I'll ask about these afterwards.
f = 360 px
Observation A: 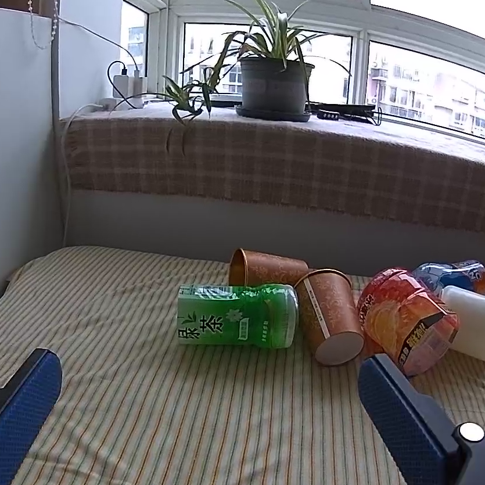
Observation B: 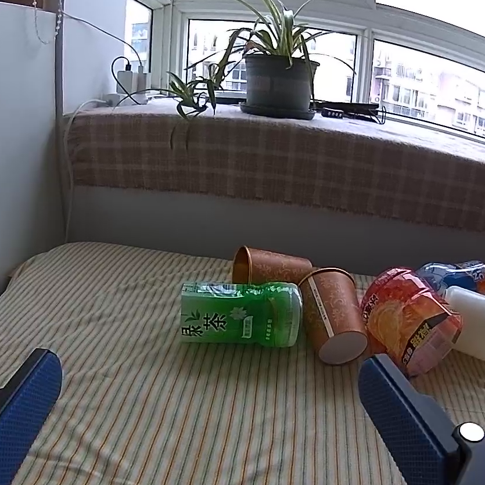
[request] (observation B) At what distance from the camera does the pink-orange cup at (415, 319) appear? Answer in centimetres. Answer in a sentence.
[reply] The pink-orange cup at (415, 319) sits about 29.5 centimetres away.
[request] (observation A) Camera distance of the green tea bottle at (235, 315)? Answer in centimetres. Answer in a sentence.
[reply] It's about 33.3 centimetres away.
